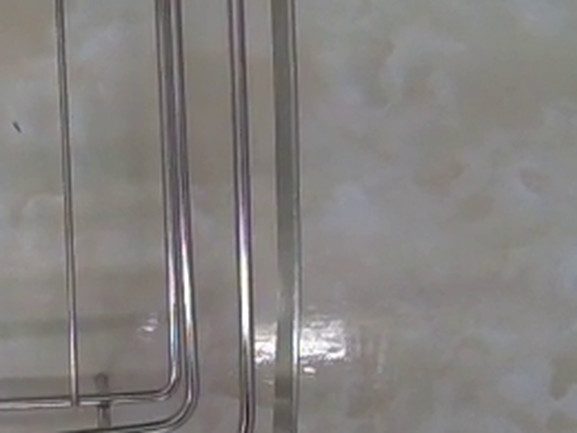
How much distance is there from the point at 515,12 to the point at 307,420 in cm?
14.9

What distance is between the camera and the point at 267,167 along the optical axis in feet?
0.915

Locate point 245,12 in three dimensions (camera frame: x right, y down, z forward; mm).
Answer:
(-14, -64, 279)

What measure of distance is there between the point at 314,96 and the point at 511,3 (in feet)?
0.240

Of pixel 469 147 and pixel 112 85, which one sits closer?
pixel 112 85

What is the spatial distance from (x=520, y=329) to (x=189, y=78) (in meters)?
0.135

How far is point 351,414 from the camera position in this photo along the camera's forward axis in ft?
0.919

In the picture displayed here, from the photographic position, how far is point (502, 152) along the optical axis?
295mm

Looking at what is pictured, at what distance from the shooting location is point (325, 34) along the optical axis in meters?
0.285

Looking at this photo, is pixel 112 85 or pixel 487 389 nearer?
pixel 112 85

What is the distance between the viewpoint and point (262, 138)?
0.915 feet

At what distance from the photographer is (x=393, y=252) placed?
0.938 ft

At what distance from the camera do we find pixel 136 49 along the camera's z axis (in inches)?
10.68

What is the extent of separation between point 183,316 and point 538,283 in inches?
4.64

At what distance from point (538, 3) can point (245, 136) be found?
0.107m

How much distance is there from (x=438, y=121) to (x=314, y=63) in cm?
4.5

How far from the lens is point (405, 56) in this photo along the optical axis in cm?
29.0

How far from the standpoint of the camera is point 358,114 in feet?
0.937

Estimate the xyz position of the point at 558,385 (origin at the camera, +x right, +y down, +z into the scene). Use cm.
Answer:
(8.9, 5.6, 29.6)

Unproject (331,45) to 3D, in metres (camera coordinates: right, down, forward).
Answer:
(0.013, -0.054, 0.285)
